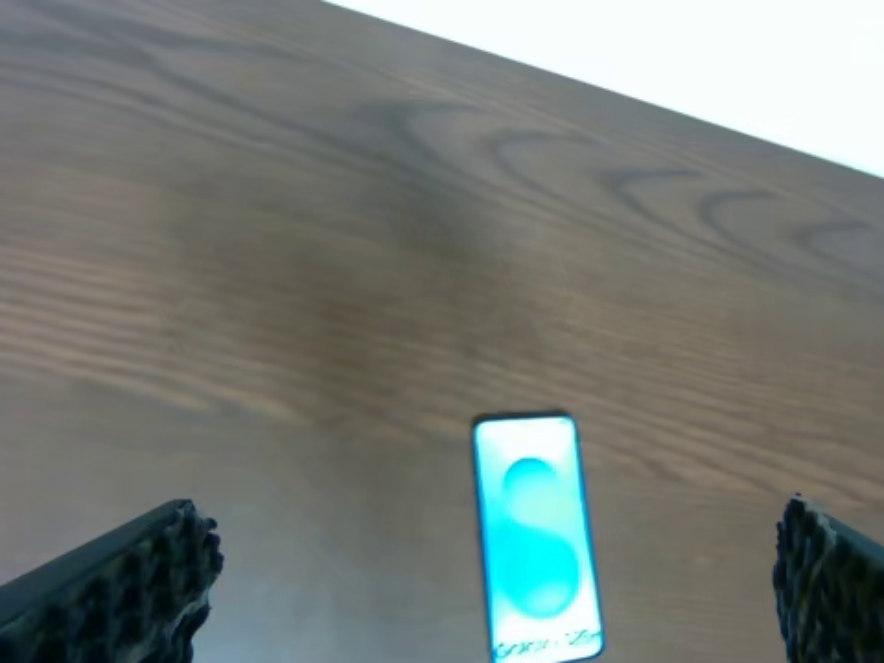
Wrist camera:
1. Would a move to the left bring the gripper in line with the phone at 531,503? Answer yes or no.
no
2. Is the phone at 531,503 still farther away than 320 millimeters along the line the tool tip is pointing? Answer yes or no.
no
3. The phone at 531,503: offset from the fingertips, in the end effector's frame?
20 millimeters to the right, 207 millimeters down and 239 millimeters forward
